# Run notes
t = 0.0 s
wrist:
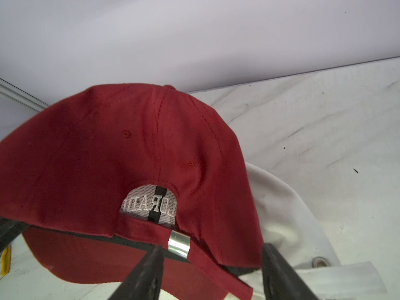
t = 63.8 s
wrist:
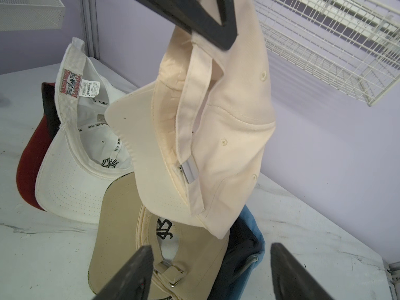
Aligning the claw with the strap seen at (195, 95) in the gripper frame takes 1.1cm to the left and 6.8cm up.
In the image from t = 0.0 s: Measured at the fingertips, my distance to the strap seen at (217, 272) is 5.6cm.
